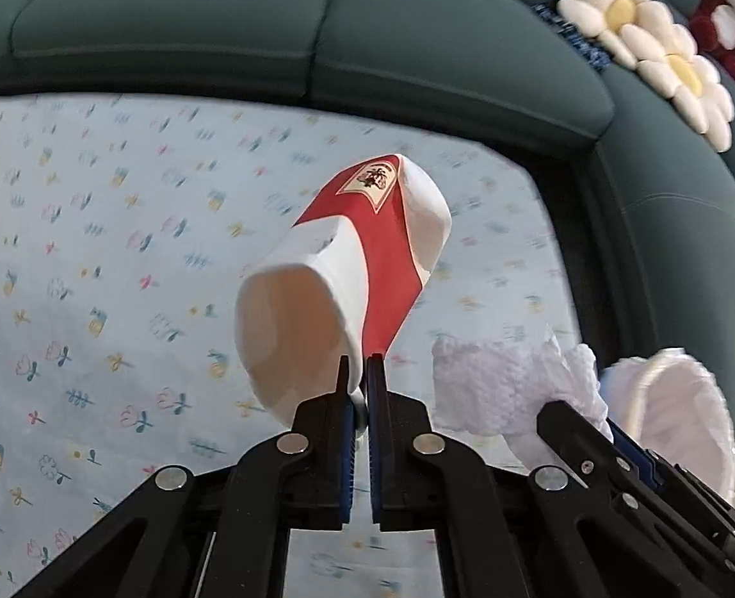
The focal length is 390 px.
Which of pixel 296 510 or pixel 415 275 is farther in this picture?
pixel 415 275

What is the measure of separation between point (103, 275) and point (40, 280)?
0.059 m

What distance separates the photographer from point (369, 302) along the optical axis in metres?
0.127

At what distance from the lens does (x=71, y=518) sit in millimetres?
174

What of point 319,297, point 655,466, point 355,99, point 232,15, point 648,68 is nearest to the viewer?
point 319,297

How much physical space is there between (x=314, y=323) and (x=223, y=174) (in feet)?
0.825

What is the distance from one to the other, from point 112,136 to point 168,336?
8.43 inches

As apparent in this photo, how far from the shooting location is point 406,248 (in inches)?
5.46

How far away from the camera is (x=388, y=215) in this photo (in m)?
0.128

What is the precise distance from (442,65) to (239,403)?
678 mm

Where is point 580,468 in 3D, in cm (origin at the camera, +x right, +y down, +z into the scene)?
(8.0, 6.6, 12.4)

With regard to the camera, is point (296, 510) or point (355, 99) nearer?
point (296, 510)

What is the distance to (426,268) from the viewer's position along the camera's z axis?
0.151 metres

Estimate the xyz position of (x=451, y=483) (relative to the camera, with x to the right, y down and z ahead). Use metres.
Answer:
(0.017, 0.037, 0.071)

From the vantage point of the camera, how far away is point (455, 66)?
64.3cm

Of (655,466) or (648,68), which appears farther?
(648,68)

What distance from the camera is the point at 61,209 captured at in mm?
255

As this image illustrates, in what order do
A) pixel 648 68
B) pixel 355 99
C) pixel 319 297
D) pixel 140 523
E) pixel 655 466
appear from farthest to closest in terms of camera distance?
1. pixel 648 68
2. pixel 355 99
3. pixel 655 466
4. pixel 319 297
5. pixel 140 523

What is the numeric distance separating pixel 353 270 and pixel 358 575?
21.6 centimetres

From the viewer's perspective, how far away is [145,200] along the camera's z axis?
0.282 meters

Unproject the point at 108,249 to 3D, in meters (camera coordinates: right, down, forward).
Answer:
(-0.201, -0.034, 0.257)

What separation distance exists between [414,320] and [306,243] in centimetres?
20.1

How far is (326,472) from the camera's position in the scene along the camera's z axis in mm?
80
